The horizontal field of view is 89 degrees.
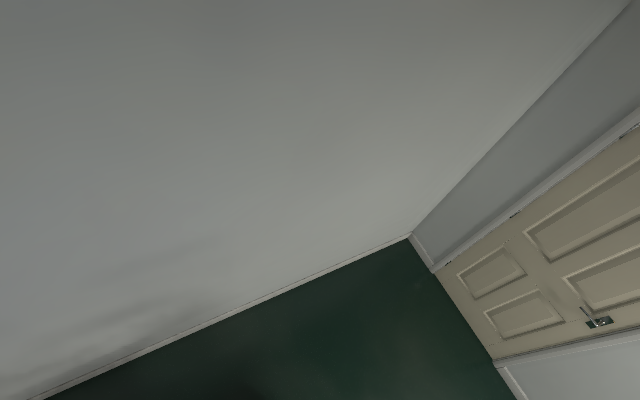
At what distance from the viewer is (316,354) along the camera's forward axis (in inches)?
93.26

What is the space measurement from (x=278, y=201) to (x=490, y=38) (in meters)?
0.952

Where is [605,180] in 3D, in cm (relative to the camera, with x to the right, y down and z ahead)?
(142.1, -9.7, 163.7)

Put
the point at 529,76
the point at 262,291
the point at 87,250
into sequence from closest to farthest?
the point at 87,250
the point at 529,76
the point at 262,291

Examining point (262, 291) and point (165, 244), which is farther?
point (262, 291)

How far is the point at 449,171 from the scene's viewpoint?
82.51 inches

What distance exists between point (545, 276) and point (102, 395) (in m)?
2.802

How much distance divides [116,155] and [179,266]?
73.7cm

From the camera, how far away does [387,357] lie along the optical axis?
97.06 inches

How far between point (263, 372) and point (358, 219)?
1241 millimetres

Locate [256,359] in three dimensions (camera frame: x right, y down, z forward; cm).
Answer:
(-43.8, 110.0, 226.7)

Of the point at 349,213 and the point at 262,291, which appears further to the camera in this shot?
the point at 262,291

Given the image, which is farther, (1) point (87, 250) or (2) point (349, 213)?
(2) point (349, 213)

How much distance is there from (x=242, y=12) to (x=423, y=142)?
110.7 cm

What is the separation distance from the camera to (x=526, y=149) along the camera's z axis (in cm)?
191.8

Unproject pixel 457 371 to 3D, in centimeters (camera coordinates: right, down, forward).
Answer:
(105.4, 131.5, 252.2)

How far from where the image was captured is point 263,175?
1.131 m

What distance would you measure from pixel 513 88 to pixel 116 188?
1650 millimetres

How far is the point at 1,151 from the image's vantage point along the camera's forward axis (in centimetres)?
63.6

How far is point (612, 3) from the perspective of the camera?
131.2 centimetres

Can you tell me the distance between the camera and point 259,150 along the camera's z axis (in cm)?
100.9

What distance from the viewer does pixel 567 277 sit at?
193.9 centimetres

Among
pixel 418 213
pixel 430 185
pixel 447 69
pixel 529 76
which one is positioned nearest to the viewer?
pixel 447 69
